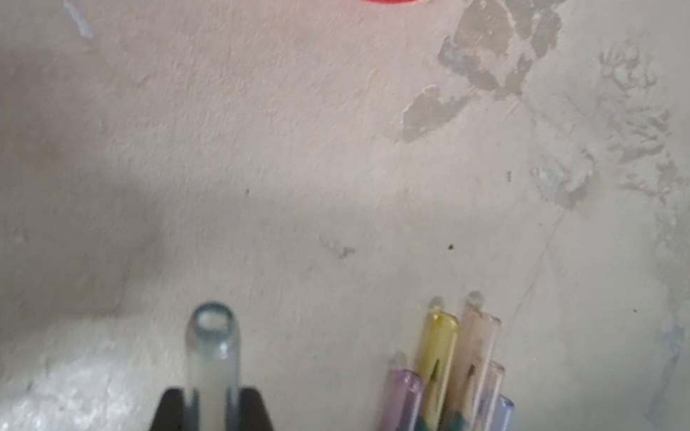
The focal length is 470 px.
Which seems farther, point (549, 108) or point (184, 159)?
point (549, 108)

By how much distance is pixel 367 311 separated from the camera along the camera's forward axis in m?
0.16

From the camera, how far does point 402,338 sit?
17.4 centimetres

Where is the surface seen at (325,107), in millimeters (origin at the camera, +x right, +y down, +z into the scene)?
(-6, -29, 135)

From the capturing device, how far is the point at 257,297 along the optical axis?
0.13 meters

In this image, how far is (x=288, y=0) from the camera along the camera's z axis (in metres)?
0.12

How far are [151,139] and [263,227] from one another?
0.128 ft

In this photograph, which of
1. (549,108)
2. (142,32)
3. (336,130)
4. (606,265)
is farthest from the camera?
(606,265)

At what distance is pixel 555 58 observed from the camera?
0.21 m

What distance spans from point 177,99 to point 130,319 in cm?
5.0

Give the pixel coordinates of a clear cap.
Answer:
(211, 359)

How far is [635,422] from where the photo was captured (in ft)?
1.00

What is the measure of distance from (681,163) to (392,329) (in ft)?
0.68

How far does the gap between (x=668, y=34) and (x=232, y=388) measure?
271 millimetres

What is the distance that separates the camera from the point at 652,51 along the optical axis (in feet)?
0.85

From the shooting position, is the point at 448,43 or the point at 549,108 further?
the point at 549,108

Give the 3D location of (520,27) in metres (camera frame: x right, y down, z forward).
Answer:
(0.063, -0.066, 0.191)

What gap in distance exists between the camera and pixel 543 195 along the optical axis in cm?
21.8
